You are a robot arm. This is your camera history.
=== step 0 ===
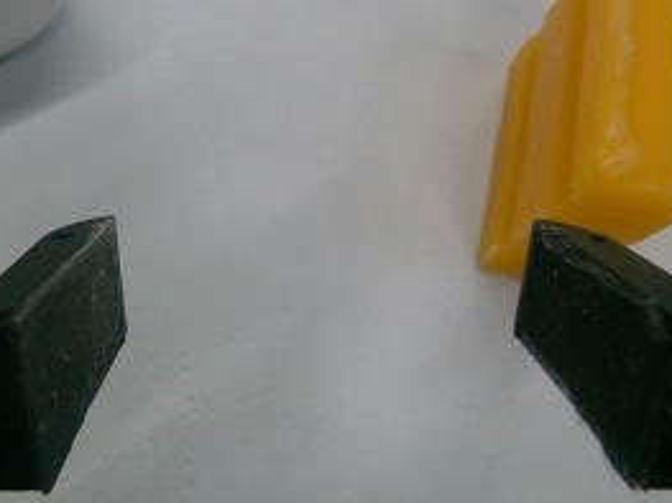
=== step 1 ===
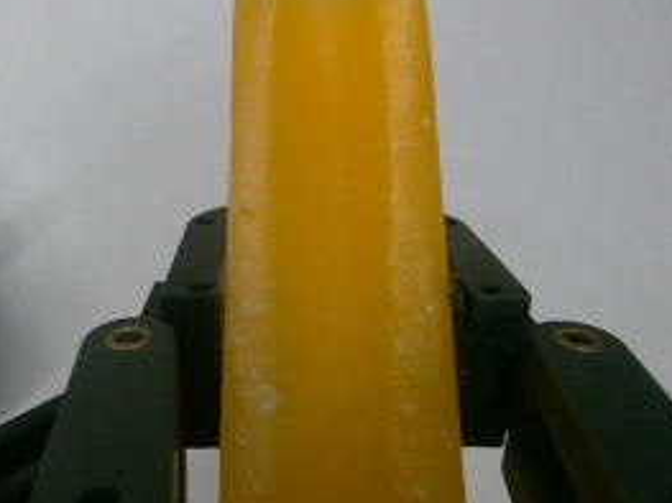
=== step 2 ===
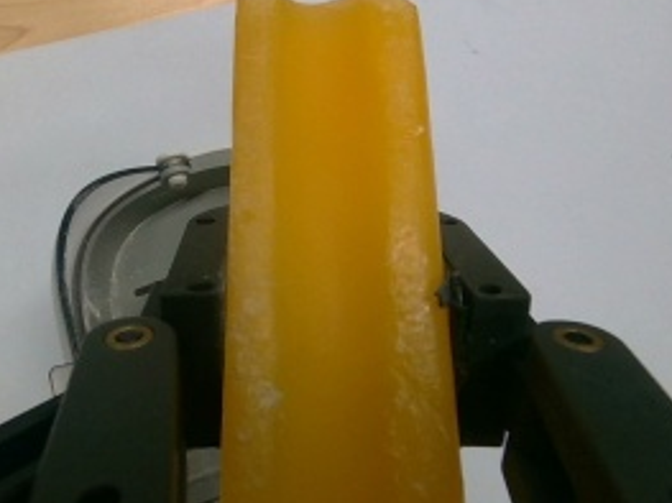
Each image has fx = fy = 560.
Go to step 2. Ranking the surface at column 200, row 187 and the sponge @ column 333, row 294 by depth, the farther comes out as the surface at column 200, row 187.
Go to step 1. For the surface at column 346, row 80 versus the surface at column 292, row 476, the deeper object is the surface at column 346, row 80.
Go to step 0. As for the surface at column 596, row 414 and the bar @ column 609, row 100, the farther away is the bar @ column 609, row 100.
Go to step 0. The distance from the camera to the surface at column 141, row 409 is 15.8 cm.
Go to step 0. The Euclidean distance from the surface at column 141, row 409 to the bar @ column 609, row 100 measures 15.7 cm.
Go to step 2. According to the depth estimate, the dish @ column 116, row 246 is 16.4 cm from the camera.
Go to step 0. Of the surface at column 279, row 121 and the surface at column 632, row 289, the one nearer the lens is the surface at column 632, row 289.
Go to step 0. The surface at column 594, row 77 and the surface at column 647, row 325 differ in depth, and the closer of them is the surface at column 647, row 325.
